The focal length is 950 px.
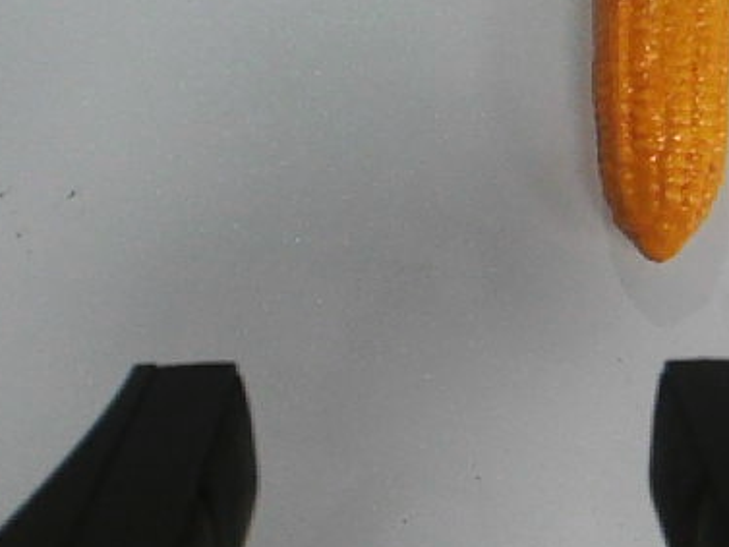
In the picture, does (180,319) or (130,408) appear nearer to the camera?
(130,408)

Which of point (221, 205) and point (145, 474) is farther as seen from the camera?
point (221, 205)

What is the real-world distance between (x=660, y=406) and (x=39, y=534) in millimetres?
65

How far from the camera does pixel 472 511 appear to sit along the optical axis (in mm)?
302

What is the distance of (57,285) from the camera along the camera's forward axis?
1.057 feet

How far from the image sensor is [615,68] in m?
0.283

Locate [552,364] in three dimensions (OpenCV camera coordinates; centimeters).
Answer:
(6.0, 2.9, 30.5)

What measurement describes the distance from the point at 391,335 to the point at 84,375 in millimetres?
99

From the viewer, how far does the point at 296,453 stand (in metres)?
0.309

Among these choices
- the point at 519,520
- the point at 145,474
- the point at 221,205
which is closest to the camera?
the point at 145,474

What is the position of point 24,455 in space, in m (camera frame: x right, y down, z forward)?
(-0.106, 0.056, 0.315)

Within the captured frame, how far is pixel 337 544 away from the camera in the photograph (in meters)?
0.304

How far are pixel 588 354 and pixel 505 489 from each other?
4.9 centimetres

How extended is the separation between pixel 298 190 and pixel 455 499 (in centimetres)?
11.1

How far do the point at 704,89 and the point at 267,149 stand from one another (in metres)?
0.143

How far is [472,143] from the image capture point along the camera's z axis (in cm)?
31.7

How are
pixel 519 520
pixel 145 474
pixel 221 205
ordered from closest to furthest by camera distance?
1. pixel 145 474
2. pixel 519 520
3. pixel 221 205

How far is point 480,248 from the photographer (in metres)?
0.312

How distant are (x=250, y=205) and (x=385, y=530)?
11.2 centimetres

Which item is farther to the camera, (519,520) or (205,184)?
(205,184)

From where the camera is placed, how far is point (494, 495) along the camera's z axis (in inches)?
11.88

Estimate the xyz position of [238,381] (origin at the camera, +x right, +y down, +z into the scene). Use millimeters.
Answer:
(-14, 12, 109)

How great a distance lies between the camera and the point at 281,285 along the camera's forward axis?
12.44 inches
